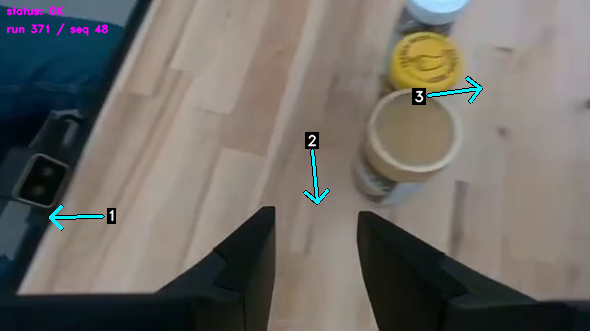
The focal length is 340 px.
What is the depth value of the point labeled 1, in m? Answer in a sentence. It's about 0.32 m away.
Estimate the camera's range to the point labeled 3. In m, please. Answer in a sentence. The camera is 0.35 m from the point labeled 3.
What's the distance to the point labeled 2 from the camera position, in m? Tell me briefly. 0.32 m.
